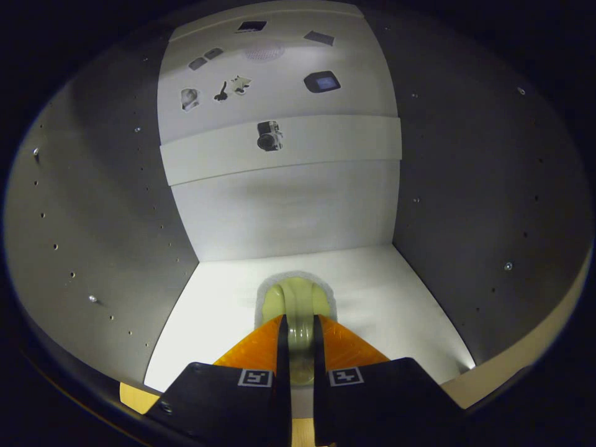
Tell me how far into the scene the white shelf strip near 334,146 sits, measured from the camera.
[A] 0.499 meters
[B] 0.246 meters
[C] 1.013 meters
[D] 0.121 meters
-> [B] 0.246 meters
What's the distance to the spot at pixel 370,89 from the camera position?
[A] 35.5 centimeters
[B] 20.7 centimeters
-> [B] 20.7 centimeters
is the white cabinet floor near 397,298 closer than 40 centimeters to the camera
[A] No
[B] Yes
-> [B] Yes
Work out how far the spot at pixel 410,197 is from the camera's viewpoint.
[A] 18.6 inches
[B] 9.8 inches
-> [B] 9.8 inches
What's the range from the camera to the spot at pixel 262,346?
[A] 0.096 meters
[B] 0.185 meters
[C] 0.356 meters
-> [A] 0.096 meters
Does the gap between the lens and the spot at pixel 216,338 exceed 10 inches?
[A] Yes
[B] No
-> [B] No
